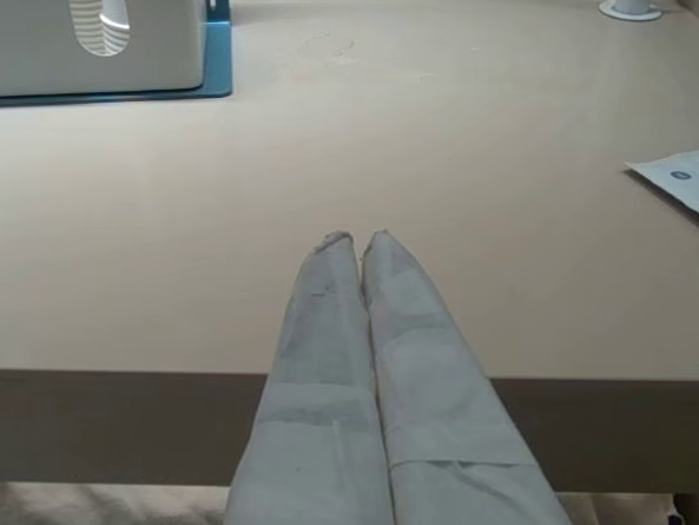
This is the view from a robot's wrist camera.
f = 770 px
Distance of the spot at pixel 628,44 from the lens? Answer in cm.
70.3 cm

How far does the worktop at 127,222 lie from the point of view of this shot? Answer in cm.
45.5 cm

distance camera the spot at pixel 459,262
Answer in cm.
43.8 cm

Give me the range from the camera to the spot at pixel 505,369. Answer in cm.
36.9 cm

What depth does the camera see the spot at pixel 150,468 at? Answer in cm.
40.2 cm

How far away from the viewer does the spot at pixel 210,137 sit? Answer in cm.
54.3 cm

